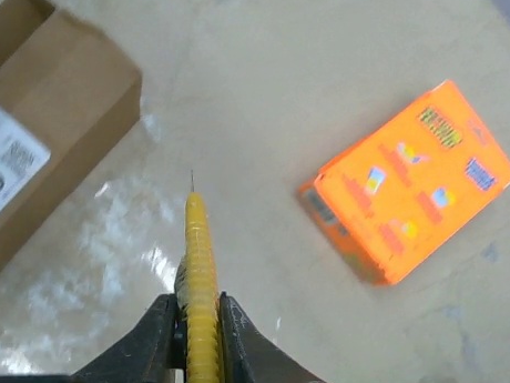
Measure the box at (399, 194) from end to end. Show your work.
Physical size ≈ 16.1 cm
Edge pixels: (334, 244), (487, 129)
Size in pixels = √((487 − 334)² + (244 − 129)²) = 191 px
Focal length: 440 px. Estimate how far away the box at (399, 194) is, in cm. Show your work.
Distance from the camera = focal length × physical size ÷ size in pixels = 440 × 16.1 ÷ 191 = 37.1 cm
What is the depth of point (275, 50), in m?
0.39
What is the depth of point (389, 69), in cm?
40.2
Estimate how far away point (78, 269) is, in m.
0.34
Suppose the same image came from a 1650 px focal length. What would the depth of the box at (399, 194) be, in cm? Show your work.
Distance from the camera = focal length × physical size ÷ size in pixels = 1650 × 16.1 ÷ 191 = 139.1 cm
